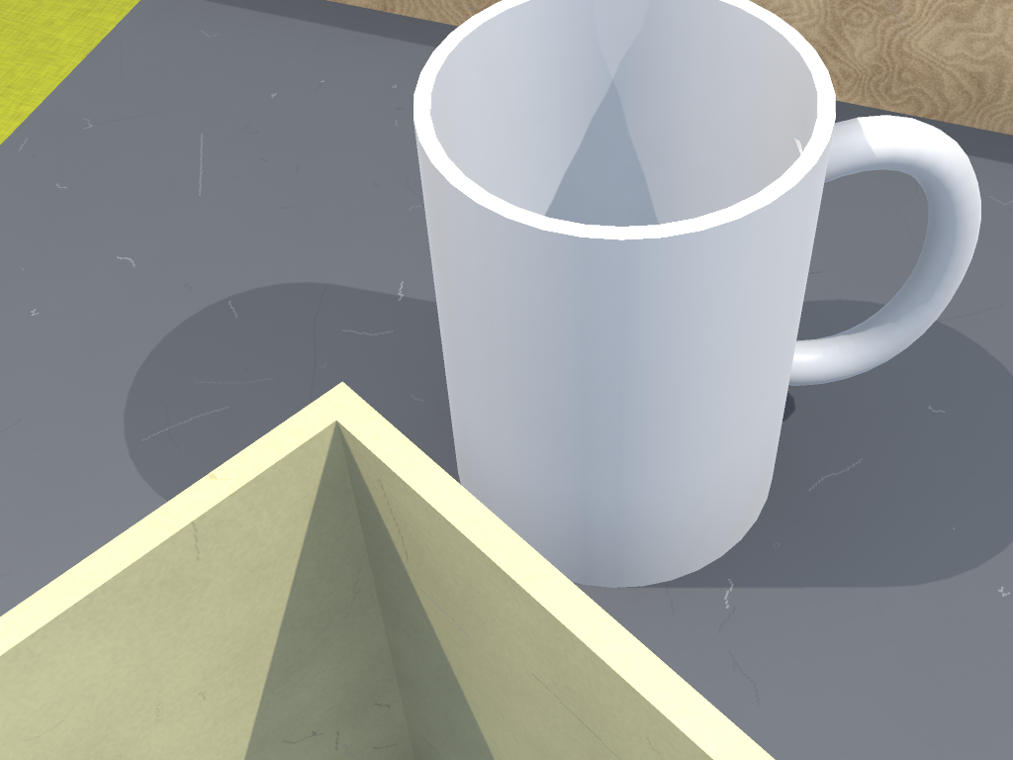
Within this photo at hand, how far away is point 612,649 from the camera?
0.14 metres

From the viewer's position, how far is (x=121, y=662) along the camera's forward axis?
163mm

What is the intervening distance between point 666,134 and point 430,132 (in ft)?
0.23

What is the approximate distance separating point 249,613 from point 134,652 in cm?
1.8

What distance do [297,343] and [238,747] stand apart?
15.8cm

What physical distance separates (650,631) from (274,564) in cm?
12.5

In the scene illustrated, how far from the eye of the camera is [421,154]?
0.23 m

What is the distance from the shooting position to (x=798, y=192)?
0.22 m

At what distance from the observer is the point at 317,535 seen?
0.584 ft

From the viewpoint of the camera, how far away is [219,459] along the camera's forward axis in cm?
31.5

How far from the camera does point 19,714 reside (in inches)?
6.10

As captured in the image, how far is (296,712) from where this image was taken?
0.658ft

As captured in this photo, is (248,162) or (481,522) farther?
(248,162)

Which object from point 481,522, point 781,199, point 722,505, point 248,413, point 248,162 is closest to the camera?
point 481,522

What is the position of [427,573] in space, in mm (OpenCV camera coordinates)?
(-10, 25, 173)

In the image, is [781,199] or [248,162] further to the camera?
[248,162]

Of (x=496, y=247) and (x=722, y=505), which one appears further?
(x=722, y=505)

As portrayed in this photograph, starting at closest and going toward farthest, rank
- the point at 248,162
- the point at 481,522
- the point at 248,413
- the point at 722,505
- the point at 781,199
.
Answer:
the point at 481,522 → the point at 781,199 → the point at 722,505 → the point at 248,413 → the point at 248,162

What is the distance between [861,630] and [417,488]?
15.1 centimetres

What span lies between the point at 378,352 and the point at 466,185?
0.12 metres

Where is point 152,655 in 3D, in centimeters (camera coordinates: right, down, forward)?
(-4.4, 3.5, 16.7)

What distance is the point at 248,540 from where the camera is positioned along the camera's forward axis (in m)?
0.17

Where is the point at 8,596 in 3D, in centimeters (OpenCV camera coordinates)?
(-11.0, 4.8, 29.4)
